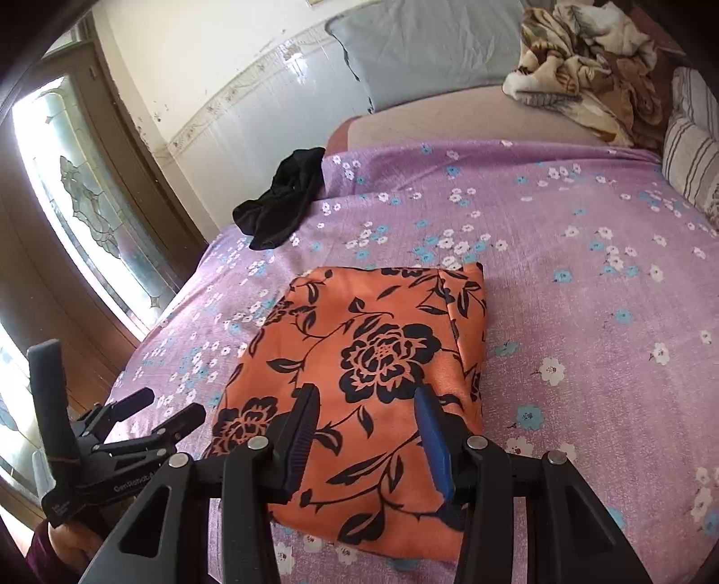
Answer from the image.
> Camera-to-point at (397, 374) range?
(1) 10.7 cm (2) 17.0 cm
(2)
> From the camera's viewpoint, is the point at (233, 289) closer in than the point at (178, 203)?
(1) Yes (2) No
(1)
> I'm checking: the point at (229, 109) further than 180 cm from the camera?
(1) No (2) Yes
(1)
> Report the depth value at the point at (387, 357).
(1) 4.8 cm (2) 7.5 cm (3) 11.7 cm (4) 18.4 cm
(4)
